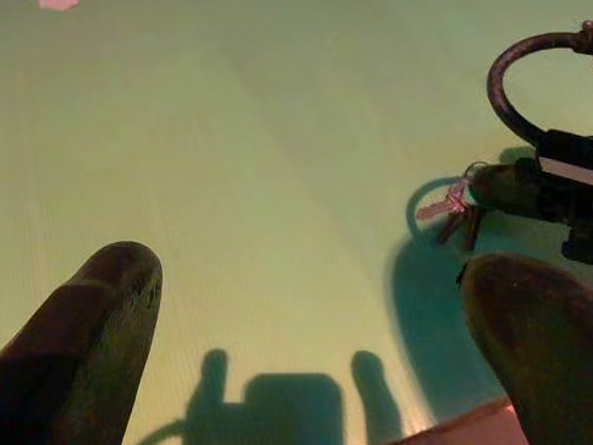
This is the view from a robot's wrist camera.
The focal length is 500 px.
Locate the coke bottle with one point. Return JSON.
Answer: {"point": null}
As seen in the photo, which lies farther from the camera: the spot at pixel (212, 309) or the spot at pixel (281, 177)? Return JSON.
Answer: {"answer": "spot at pixel (281, 177)"}
is the camera less than 20 centimeters away from the spot at pixel (94, 230)
Return JSON.
Answer: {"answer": false}
If you measured straight from the keys at (451, 210) to the spot at pixel (294, 379) with a ruler, what would you get? I need it in centimeters. Return JSON.
Answer: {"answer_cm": 14.0}
